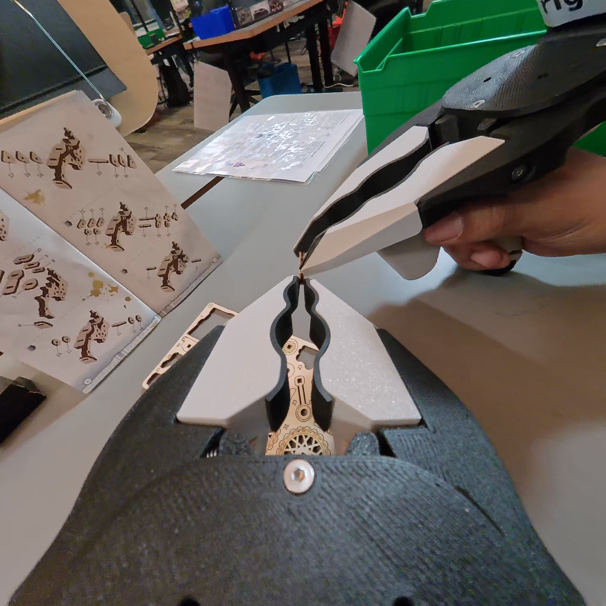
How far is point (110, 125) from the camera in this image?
0.202m

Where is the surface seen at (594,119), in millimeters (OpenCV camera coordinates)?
(107, -67, 93)

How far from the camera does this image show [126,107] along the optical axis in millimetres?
234

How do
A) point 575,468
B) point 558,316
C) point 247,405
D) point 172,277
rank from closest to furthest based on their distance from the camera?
point 247,405 → point 575,468 → point 558,316 → point 172,277

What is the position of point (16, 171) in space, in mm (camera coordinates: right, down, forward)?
(-202, -92, 179)

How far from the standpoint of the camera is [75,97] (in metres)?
0.187

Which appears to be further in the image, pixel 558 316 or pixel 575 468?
pixel 558 316

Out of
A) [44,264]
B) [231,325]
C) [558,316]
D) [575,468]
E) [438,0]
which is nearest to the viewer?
[231,325]

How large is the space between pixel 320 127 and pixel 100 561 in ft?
1.711

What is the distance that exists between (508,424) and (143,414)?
18.1 centimetres

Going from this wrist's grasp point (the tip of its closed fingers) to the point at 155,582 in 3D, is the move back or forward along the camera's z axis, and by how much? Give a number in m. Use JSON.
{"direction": "back", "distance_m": 0.114}

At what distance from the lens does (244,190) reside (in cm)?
37.0

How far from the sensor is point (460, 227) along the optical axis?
0.124 meters

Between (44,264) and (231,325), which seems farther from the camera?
(44,264)

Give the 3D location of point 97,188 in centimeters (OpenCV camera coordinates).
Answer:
(-16.6, -9.2, 20.6)

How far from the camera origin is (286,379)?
0.077 metres

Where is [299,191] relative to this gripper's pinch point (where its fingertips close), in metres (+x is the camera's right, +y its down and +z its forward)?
(-0.004, -0.132, 0.182)

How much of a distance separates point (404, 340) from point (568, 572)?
12.4 cm

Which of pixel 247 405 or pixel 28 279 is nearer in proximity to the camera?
pixel 247 405

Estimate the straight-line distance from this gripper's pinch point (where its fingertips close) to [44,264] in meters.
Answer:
0.202

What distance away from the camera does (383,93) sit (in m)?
0.276

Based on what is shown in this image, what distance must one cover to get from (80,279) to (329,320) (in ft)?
0.735

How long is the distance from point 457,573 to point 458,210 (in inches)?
5.08

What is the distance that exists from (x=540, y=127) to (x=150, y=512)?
16.4cm

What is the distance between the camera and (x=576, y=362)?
154mm

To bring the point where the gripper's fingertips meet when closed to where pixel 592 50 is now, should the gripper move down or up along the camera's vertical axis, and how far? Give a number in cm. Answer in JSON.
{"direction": "up", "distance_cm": 8.5}

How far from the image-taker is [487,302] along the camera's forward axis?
18.9 centimetres
